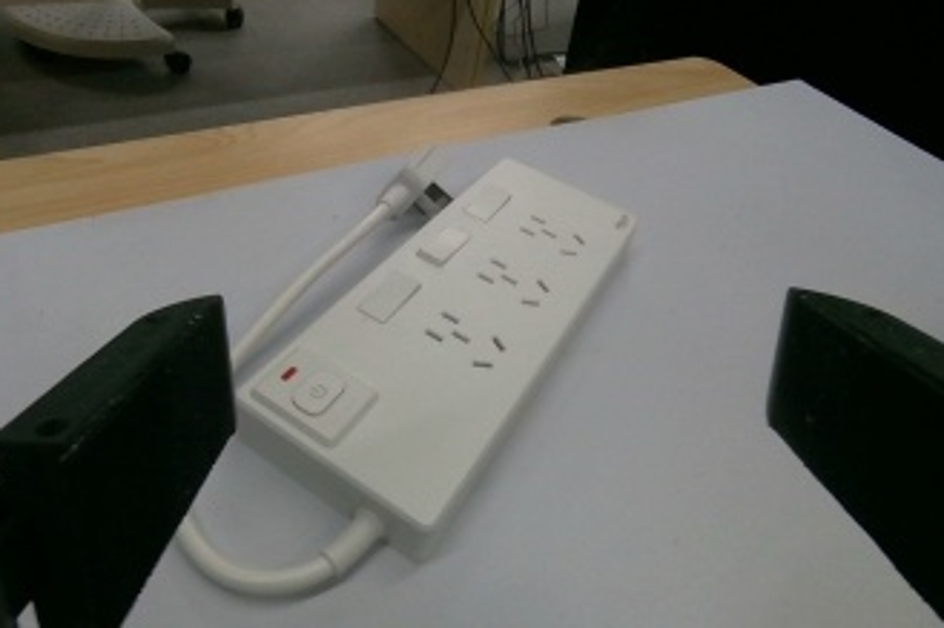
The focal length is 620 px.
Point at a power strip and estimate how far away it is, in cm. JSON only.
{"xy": [380, 408], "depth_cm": 22.6}
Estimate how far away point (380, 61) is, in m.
1.927
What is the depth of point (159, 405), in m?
0.075
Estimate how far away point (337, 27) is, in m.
2.071
